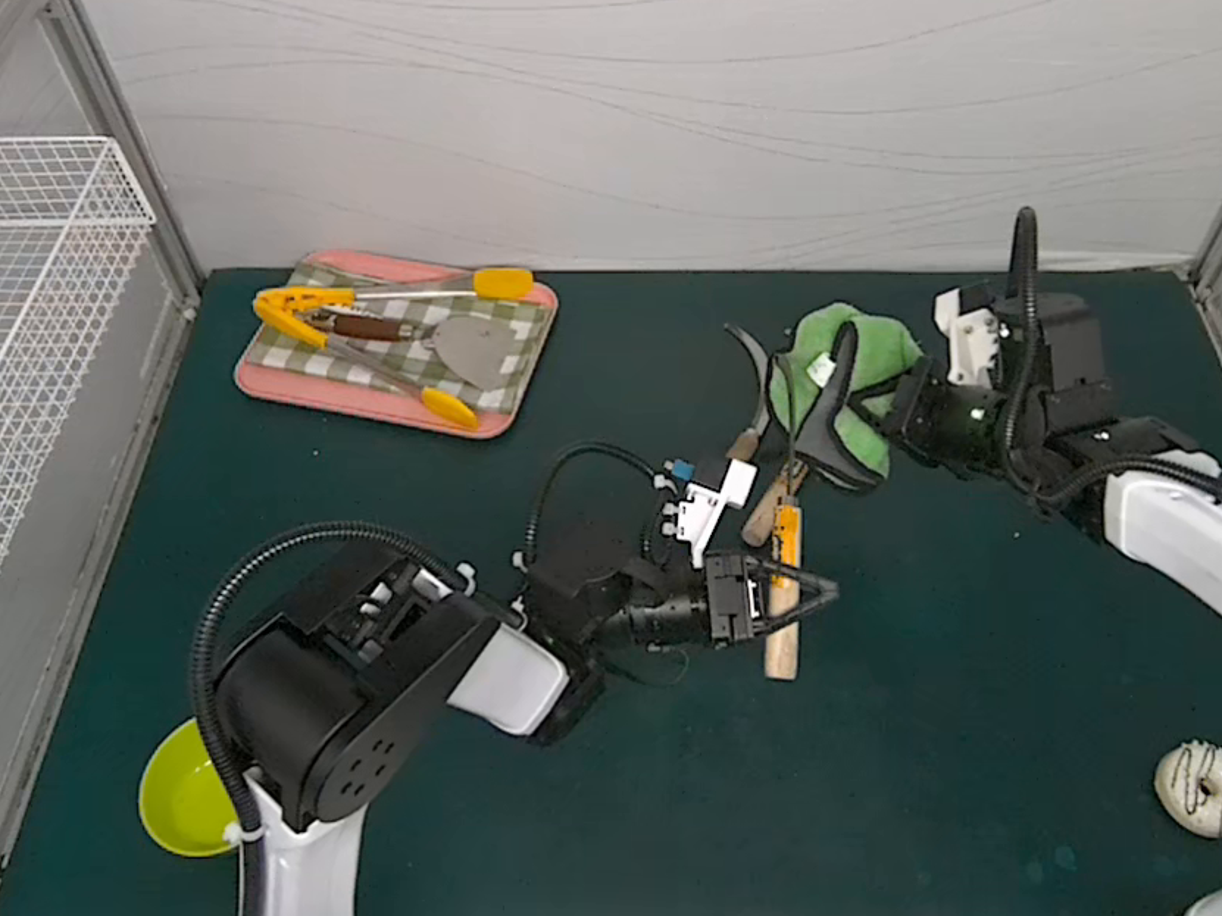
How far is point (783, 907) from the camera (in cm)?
81.2
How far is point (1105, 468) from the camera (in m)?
0.628
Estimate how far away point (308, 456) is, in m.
1.078
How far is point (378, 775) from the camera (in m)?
0.525
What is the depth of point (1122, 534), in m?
0.639
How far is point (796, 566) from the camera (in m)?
0.811
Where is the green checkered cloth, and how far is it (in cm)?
(402, 335), 115.0 cm
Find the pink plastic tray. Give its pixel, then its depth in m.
(412, 403), 1.107 m
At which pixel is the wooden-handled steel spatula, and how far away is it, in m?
(469, 349), 1.150 m
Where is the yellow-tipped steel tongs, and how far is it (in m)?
(290, 308), 1.162 m
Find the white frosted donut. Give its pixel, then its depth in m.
(1199, 784), 0.846 m
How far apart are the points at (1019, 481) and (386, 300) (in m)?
0.754
